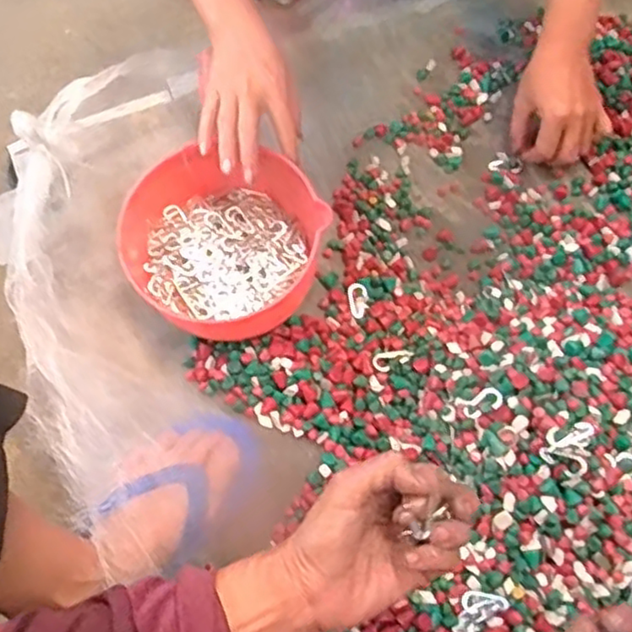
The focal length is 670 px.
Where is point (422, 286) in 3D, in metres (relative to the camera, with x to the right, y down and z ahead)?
(0.111, -0.030, 0.693)

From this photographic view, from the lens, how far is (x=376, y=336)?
2.160ft

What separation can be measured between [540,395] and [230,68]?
40.6cm

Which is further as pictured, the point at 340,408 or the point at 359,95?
the point at 359,95

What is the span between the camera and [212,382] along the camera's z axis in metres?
0.649

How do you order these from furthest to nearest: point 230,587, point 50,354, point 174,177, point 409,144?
point 409,144 > point 174,177 > point 50,354 > point 230,587

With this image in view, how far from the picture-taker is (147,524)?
524mm

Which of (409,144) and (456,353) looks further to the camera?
(409,144)

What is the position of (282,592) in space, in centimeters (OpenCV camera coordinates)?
(-1.8, 15.1, 36.6)

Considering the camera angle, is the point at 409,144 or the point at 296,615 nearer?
the point at 296,615

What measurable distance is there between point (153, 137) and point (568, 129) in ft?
1.495

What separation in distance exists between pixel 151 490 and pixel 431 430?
9.88 inches

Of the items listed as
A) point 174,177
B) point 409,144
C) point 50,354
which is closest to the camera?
point 50,354

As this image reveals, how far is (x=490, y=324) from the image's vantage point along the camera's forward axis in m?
0.646

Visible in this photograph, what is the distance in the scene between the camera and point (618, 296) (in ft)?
2.227

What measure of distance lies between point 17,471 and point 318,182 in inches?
18.54

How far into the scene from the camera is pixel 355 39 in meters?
0.811

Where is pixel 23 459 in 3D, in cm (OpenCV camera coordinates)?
(-34.0, 16.6, 77.9)

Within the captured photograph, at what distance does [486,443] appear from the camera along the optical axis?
583 mm

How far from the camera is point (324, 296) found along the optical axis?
68.8 centimetres

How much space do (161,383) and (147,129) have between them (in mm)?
320

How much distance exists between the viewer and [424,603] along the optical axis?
561mm

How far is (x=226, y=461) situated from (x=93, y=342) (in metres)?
0.187
